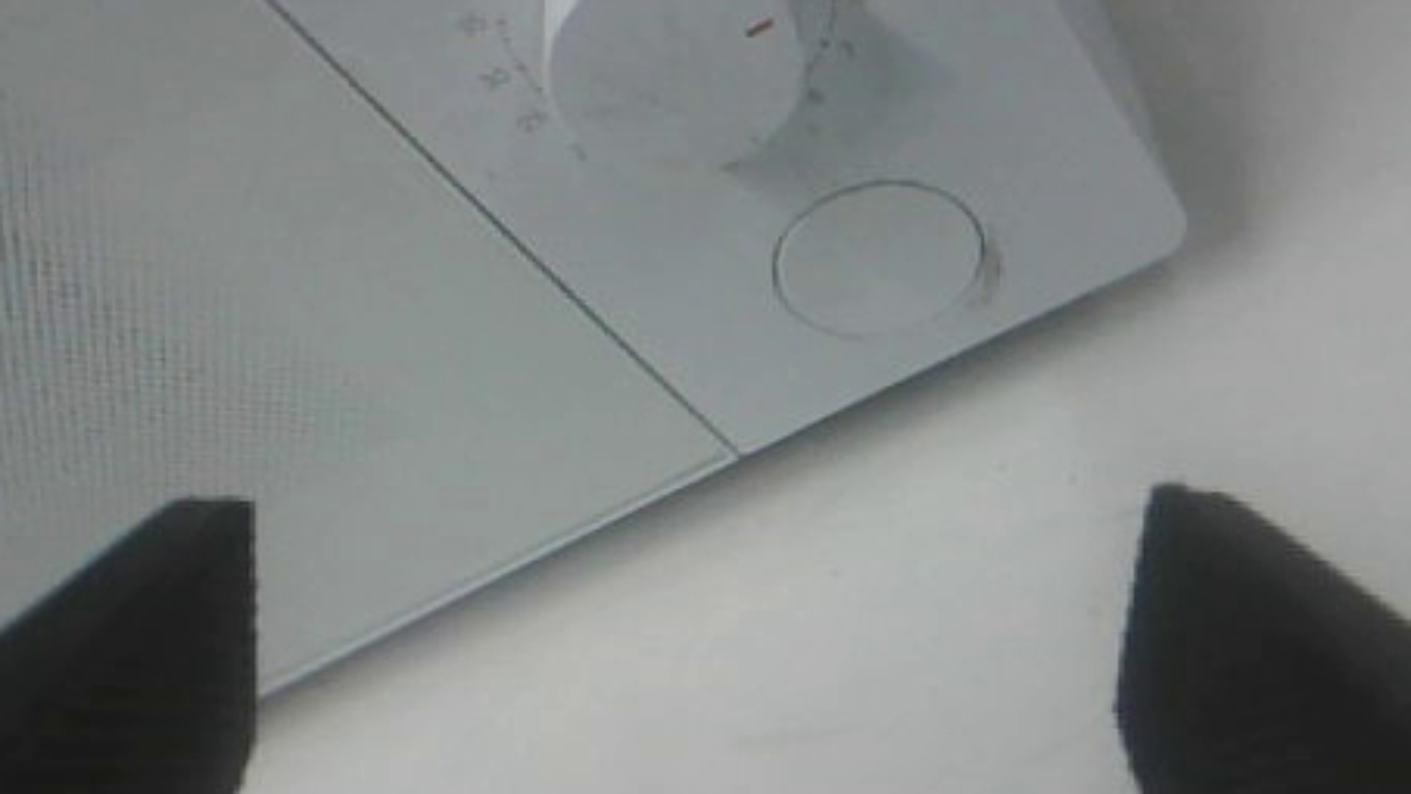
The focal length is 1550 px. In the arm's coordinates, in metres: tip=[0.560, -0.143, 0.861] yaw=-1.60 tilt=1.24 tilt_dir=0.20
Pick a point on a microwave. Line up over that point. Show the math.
Microwave: pixel (400, 29)
Going straight down, the gripper lands: below the picture
Gap right in the picture ≈ -0.053 m
Gap up in the picture ≈ 0.118 m
Picture right, in the arm's axes = (cos(yaw), sin(yaw)) = (cos(-1.60), sin(-1.60)) = (-0.029, -1.000)
Picture up, in the arm's axes = (-sin(yaw), cos(yaw)) = (1.000, -0.029)
Move = gap right × picture right + gap up × picture up = -0.053 × (-0.029, -1.000) + 0.118 × (1.000, -0.029) = (0.120, 0.050) m
New position = tip + move = (0.560, -0.143) + (0.120, 0.050) = (0.680, -0.093) m
Length of the move = √(0.120² + 0.050²) = 0.130 m
Lined up before moving (within 0.02 m)? 0.130 ≥ 0.02, so no
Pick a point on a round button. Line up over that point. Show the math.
Round button: pixel (879, 259)
Going straight down, the gripper lands: below the picture
Gap right in the picture ≈ -0.015 m
Gap up in the picture ≈ 0.117 m
Picture right, in the arm's axes = (cos(yaw), sin(yaw)) = (cos(-1.60), sin(-1.60)) = (-0.029, -1.000)
Picture up, in the arm's axes = (-sin(yaw), cos(yaw)) = (1.000, -0.029)
Move = gap right × picture right + gap up × picture up = -0.015 × (-0.029, -1.000) + 0.117 × (1.000, -0.029) = (0.117, 0.012) m
New position = tip + move = (0.560, -0.143) + (0.117, 0.012) = (0.677, -0.131) m
Length of the move = √(0.117² + 0.012²) = 0.118 m
Lined up before moving (within 0.02 m)? 0.118 ≥ 0.02, so no
